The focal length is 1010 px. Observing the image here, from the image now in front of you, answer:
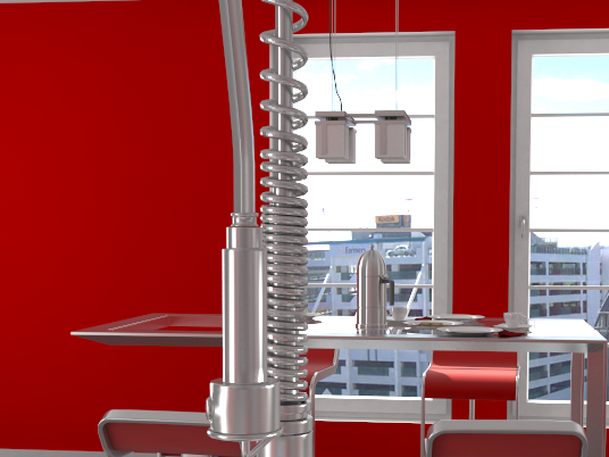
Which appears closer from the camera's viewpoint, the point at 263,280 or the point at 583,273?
the point at 263,280

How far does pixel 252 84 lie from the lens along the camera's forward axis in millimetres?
5580

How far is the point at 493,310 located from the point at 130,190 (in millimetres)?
2114

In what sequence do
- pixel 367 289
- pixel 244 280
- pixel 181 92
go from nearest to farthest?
pixel 244 280
pixel 367 289
pixel 181 92

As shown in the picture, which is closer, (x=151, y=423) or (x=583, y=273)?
(x=151, y=423)

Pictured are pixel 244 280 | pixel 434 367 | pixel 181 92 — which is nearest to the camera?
pixel 244 280

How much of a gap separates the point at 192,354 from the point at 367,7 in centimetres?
212

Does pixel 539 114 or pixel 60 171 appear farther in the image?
pixel 60 171

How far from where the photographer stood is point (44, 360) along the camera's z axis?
19.0 ft

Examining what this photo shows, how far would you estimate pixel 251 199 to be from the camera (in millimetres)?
602

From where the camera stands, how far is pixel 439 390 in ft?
13.4

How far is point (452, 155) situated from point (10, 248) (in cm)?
254

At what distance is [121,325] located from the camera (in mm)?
3524

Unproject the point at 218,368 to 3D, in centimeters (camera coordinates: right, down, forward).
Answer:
(-48, 78, 561)

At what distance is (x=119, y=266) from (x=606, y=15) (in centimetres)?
295

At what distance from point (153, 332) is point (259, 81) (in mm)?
2580

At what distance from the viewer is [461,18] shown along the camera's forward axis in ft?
17.6

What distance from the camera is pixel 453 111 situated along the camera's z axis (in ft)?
18.1

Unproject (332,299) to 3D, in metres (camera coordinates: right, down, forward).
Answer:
(0.16, 0.40, 5.62)

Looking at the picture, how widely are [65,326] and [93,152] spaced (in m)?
0.99

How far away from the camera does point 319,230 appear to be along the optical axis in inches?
222

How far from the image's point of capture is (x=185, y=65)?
5653 millimetres

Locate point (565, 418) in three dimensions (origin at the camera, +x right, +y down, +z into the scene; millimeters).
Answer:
(1426, 1040, 5382)
